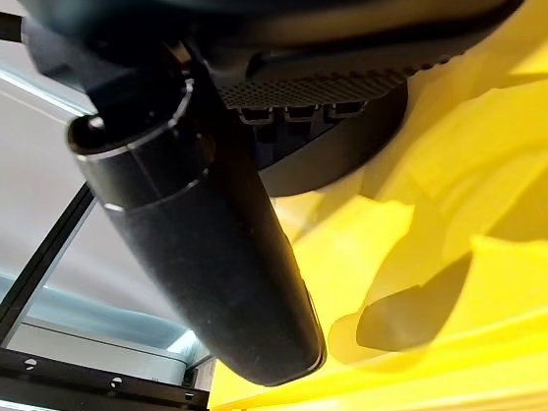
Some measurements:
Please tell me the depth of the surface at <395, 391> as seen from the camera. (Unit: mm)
Approx. 95 millimeters
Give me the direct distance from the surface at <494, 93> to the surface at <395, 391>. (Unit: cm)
Approx. 12.5 centimeters
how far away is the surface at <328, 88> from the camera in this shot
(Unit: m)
Approx. 0.063 meters
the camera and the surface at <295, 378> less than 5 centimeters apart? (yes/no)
No
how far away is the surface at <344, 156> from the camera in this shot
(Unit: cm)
Approx. 17.9 centimeters
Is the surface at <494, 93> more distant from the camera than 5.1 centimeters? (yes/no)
Yes
